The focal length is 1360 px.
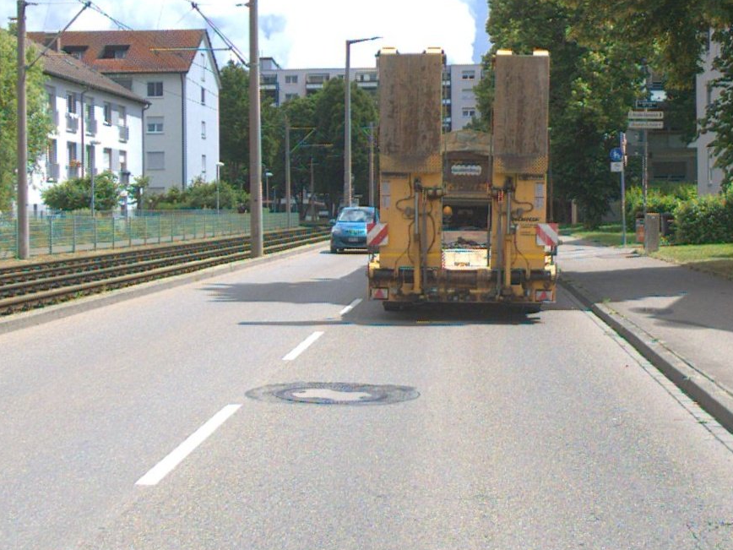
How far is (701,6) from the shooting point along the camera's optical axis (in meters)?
24.1

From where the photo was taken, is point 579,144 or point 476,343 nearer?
point 476,343

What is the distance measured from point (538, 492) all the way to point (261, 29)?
1319 inches

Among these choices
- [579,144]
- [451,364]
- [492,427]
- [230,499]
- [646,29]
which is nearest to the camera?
[230,499]

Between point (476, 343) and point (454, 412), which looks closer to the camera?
point (454, 412)

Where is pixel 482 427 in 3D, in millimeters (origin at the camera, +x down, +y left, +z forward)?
(1024, -821, 9622)

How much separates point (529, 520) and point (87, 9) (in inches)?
1399

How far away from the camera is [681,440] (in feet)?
29.5

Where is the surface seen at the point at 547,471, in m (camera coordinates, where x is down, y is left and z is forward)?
(1.10, -1.06, 7.99)

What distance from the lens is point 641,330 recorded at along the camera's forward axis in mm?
15691

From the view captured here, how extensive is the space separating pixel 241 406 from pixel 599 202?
203ft

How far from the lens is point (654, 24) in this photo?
28.7m

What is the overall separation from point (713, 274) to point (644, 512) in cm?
1988

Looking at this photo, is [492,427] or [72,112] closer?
[492,427]

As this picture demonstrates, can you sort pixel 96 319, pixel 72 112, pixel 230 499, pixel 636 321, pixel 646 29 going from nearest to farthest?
pixel 230 499 → pixel 636 321 → pixel 96 319 → pixel 646 29 → pixel 72 112

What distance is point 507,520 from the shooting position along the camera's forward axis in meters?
6.65

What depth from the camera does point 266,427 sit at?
31.2ft

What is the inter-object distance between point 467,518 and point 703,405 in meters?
4.22

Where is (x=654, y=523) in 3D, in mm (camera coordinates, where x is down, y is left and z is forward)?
(1178, -1429, 6775)

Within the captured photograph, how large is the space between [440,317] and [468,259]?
102 cm

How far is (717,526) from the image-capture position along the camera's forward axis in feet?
21.8

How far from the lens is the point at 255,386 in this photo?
38.0 ft

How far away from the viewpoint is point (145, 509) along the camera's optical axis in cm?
693
